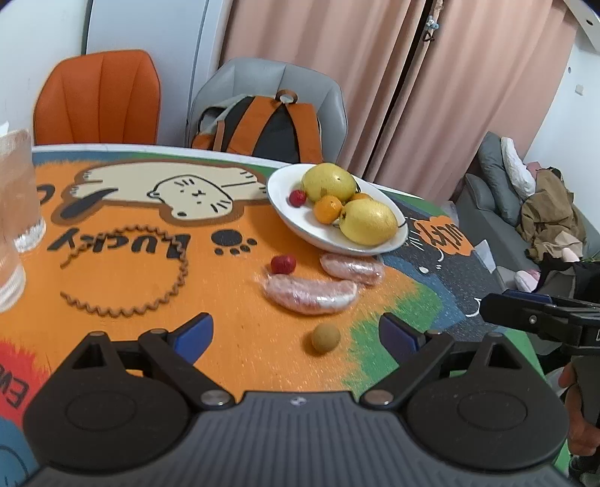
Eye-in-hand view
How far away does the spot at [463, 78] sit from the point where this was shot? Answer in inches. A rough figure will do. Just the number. 50
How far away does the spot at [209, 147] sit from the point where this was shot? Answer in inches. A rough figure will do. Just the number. 27
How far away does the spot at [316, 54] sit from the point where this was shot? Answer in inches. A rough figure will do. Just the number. 47
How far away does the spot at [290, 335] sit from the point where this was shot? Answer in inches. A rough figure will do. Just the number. 10
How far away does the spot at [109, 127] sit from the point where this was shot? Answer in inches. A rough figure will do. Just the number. 30
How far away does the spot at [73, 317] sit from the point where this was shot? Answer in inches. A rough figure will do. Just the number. 7
